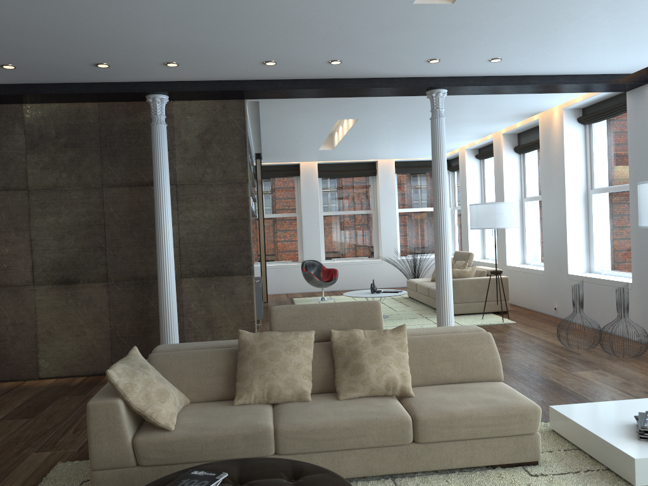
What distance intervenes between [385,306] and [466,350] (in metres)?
6.27

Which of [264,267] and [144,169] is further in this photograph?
[264,267]

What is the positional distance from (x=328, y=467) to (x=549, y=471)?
127 cm

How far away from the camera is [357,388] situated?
3502 mm

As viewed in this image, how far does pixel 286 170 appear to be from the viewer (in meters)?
13.1

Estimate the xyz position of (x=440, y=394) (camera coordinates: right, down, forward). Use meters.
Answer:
(0.74, 0.96, 3.54)

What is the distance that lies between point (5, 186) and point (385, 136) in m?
5.89

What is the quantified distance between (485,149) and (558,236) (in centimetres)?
372

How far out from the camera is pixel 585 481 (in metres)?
3.06

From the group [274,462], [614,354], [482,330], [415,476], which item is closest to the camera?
[274,462]

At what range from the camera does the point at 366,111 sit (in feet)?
24.4

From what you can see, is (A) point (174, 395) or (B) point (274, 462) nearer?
(B) point (274, 462)

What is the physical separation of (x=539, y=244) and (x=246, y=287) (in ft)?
18.3

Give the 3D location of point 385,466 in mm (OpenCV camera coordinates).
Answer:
(347, 1268, 3189)

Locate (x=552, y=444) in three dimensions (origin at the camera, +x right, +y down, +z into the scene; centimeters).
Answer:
(147, 129, 359)

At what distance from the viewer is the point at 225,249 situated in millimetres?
6098

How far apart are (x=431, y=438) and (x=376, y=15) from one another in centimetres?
292

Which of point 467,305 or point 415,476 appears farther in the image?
point 467,305

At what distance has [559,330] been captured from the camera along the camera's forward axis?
6256 millimetres

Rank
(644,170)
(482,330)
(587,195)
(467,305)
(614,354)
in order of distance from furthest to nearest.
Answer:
(467,305), (587,195), (644,170), (614,354), (482,330)

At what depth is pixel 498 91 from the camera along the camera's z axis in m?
6.19

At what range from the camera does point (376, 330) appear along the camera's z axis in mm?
3812

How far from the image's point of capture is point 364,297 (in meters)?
8.47
